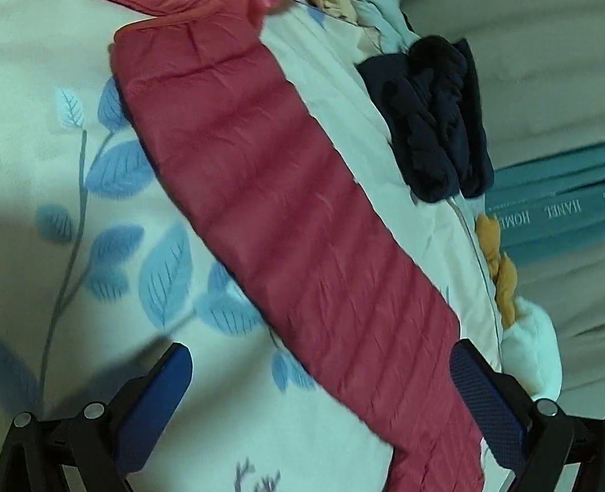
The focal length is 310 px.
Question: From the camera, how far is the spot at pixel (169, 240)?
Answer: 0.149 m

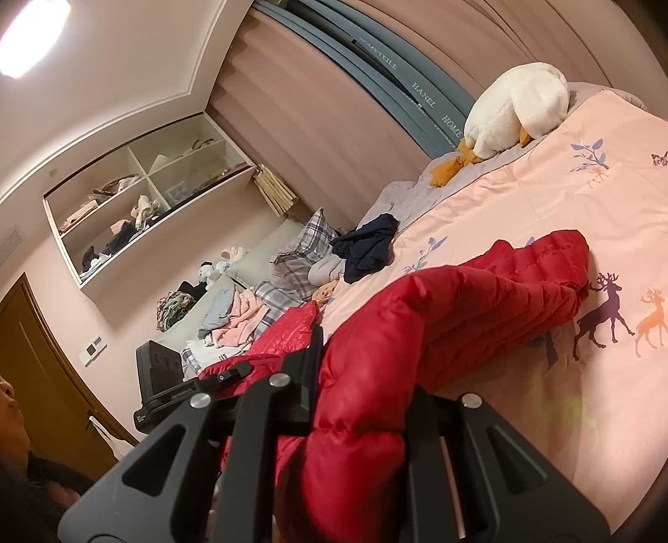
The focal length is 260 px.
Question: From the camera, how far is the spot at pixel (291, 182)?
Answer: 2.010 m

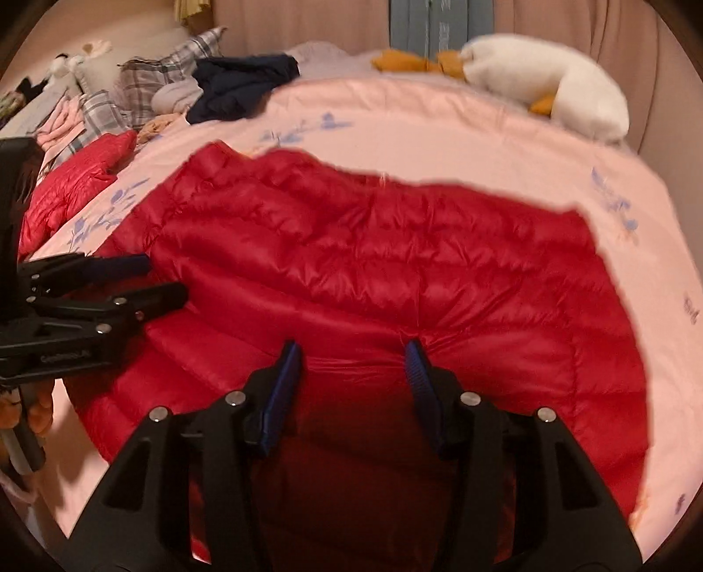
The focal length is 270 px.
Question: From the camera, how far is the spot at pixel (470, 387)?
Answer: 0.099 m

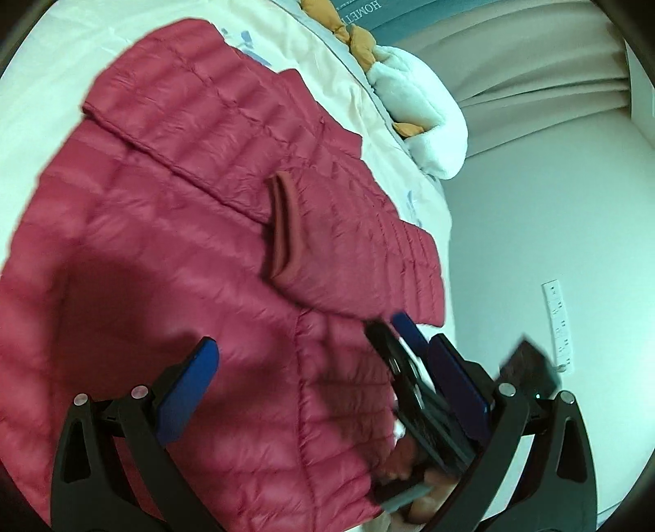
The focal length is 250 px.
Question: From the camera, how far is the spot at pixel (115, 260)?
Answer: 0.102 m

